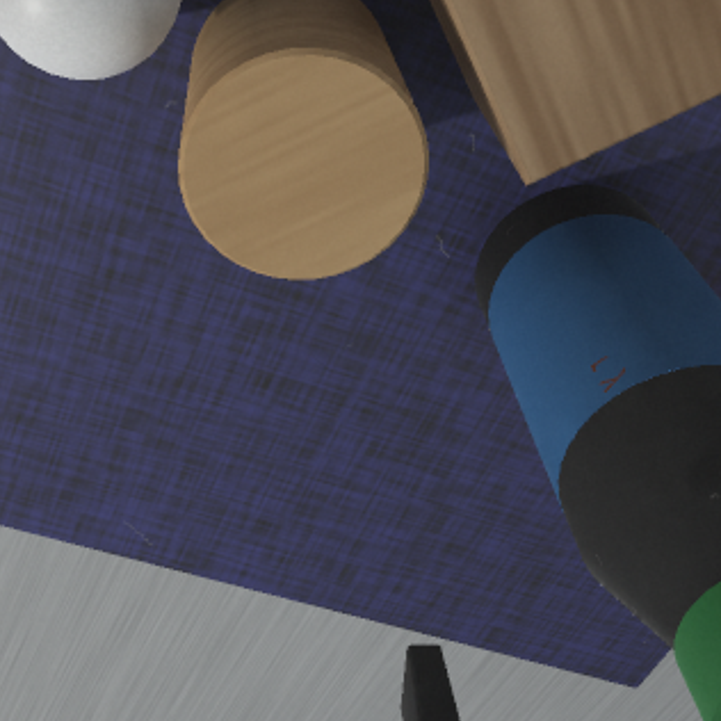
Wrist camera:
For this image, determine the depth of the cylinder at [300, 131].
Answer:
15.3 centimetres
What is the direct line distance between the bottle at [699, 484] and the cylinder at [300, 131]?
Answer:
8.0 centimetres
Please report the distance between the lens and the bottle at [699, 484].
Answer:
15.0 centimetres
I'm trying to tell which is farther from the camera, pixel [350, 509] or pixel [500, 345].
Answer:
pixel [350, 509]
For this image, determine the depth of pixel [33, 592].
Answer:
27.7 centimetres
Range to pixel [562, 115]?
Answer:
16.3 centimetres
Who's farther from the camera here, pixel [455, 306] or pixel [112, 128]?
Answer:
pixel [455, 306]
Give me the direct distance from pixel [500, 345] to pixel [562, 115].
Answer:
6.1 centimetres
